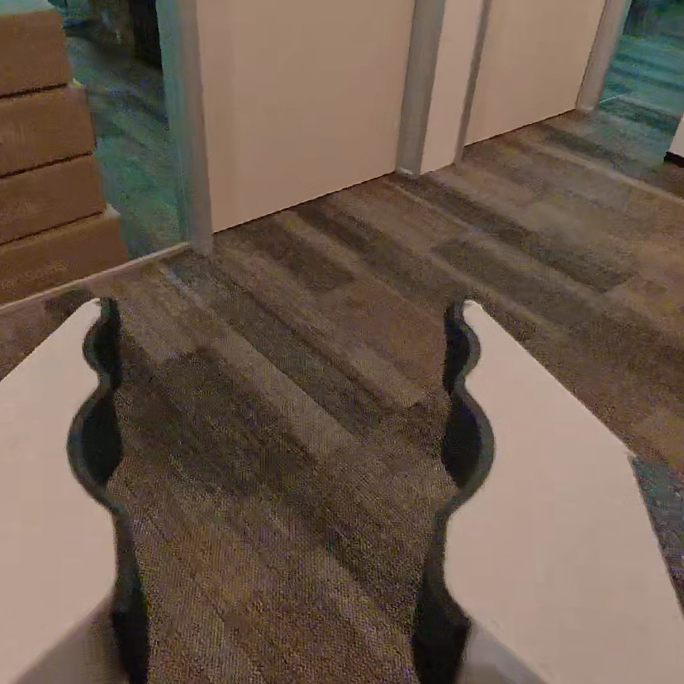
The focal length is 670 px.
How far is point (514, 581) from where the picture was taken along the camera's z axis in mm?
75

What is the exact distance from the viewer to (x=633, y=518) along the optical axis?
8.5 centimetres

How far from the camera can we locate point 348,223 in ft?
7.88

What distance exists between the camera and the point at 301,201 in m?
2.49

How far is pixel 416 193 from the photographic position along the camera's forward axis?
2603 millimetres

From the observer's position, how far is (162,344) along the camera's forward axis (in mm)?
1804

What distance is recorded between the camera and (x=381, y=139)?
102.22 inches

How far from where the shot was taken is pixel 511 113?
305.0 cm
